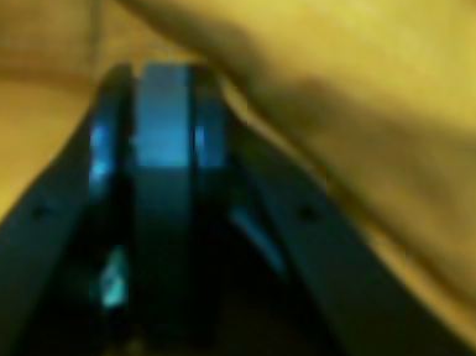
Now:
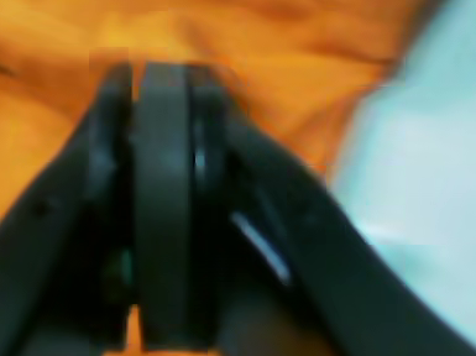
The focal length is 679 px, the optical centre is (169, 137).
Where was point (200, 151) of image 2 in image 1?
on the gripper
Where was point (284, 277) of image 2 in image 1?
on the gripper
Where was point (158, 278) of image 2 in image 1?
on the gripper
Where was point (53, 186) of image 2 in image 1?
on the gripper
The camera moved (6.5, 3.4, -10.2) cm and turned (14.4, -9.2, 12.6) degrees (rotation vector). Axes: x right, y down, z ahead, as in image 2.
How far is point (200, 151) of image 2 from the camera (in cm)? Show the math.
Match in image 1: it moves with the camera, so can't triangulate
Estimated depth ≈ 9.3 cm
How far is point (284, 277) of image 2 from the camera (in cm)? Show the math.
Match in image 1: it moves with the camera, so can't triangulate
Estimated depth ≈ 7.6 cm
